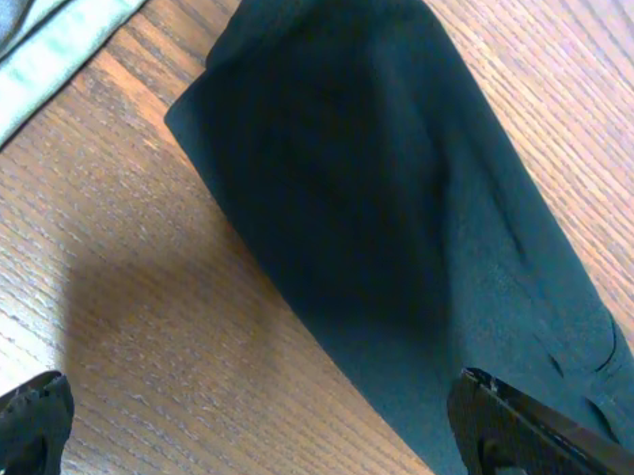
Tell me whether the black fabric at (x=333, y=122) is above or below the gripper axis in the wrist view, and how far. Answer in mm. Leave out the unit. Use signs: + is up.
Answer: 36
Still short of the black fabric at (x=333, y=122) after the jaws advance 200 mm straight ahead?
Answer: No
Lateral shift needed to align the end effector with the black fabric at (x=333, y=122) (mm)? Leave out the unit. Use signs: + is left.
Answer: -28
